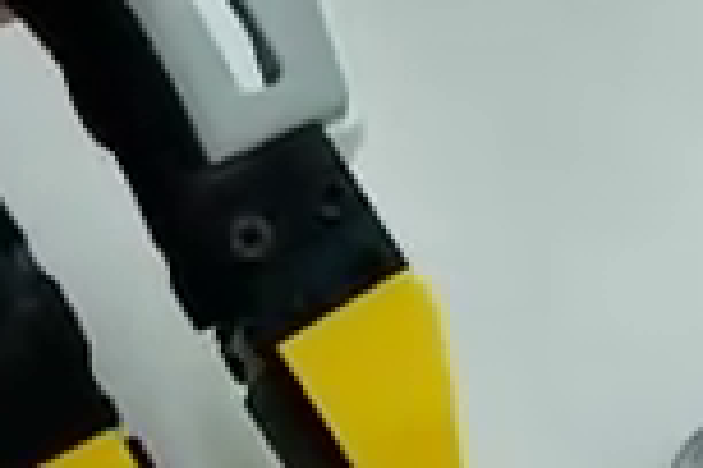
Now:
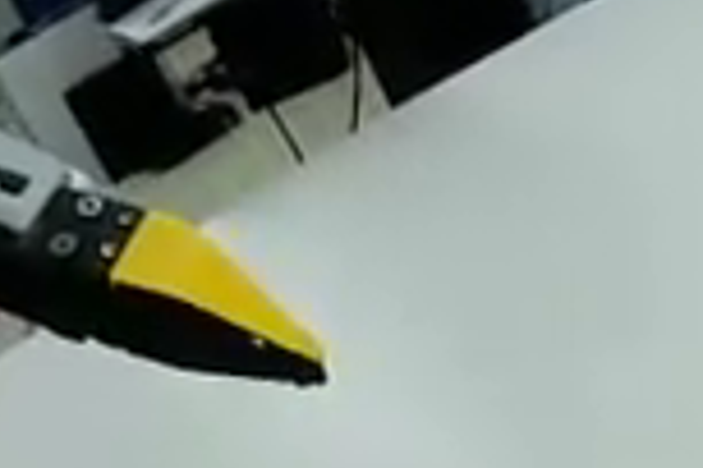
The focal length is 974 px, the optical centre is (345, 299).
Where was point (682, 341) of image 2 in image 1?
[687, 103]
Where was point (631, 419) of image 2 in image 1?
[623, 147]
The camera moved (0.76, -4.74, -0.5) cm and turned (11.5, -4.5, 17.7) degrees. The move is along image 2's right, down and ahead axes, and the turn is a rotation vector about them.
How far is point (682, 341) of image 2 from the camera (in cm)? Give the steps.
Same point in image 1: (687, 103)
Lens distortion: too large to triangulate
Estimated depth ≈ 27.3 cm
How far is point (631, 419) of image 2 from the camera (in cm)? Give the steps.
Same point in image 1: (623, 147)
Lens distortion: too large to triangulate
Estimated depth ≈ 25.4 cm
